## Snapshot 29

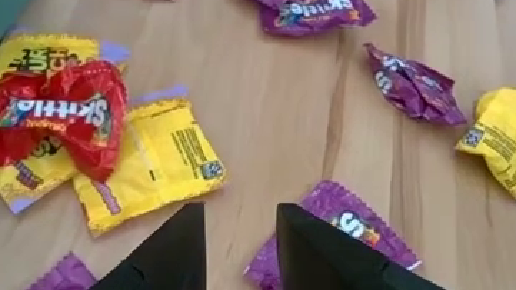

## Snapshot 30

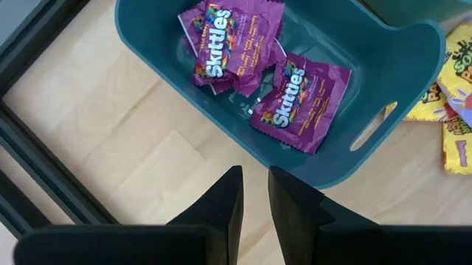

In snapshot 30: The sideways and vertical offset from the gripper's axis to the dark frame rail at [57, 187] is 0.19 meters to the left and 0.07 meters down.
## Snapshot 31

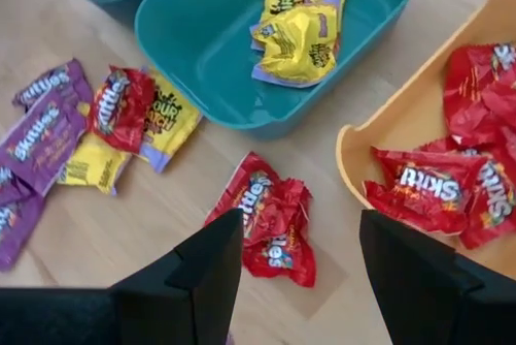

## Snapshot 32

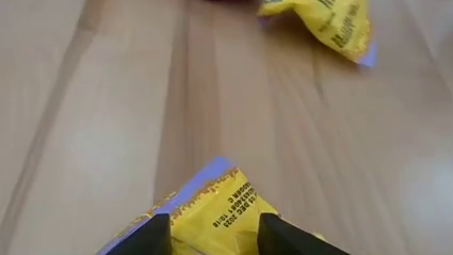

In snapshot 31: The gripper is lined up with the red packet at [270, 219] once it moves 0.01 meters to the left and 0.07 meters down.
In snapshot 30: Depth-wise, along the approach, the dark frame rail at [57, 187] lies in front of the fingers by 0.10 meters.
